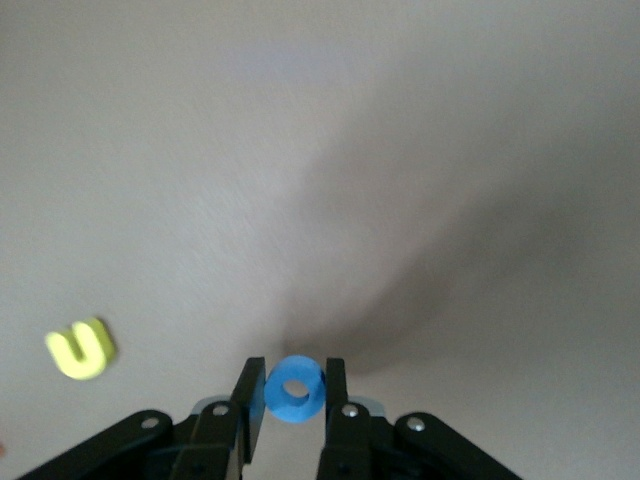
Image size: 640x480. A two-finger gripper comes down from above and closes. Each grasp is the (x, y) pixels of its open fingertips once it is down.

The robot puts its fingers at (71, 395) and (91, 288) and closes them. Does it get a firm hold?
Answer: Yes

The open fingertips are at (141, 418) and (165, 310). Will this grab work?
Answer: No

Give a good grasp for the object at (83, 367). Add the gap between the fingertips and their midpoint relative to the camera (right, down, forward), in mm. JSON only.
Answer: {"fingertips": [[48, 363], [127, 330]], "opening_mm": 46, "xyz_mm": [-113, 51, 184]}

